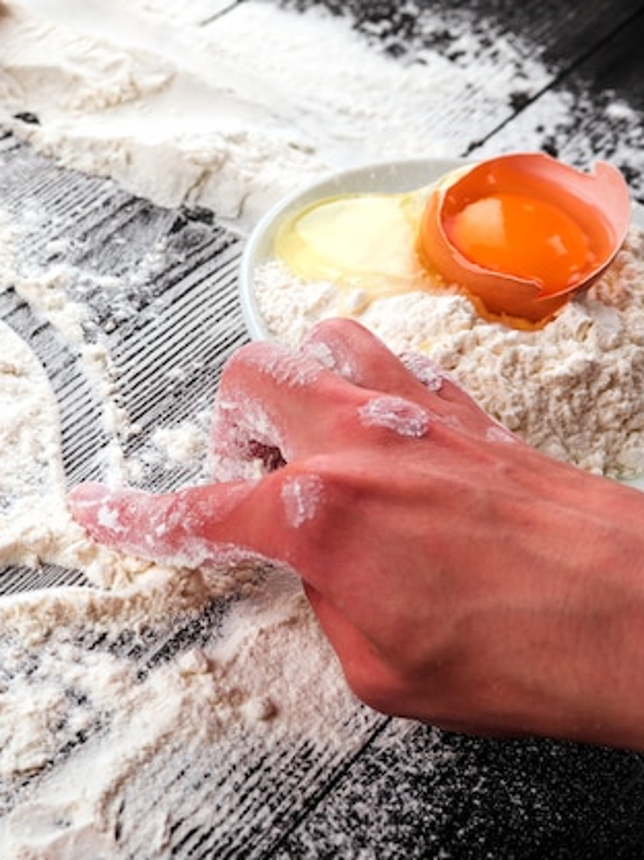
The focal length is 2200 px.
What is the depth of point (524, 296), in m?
0.542
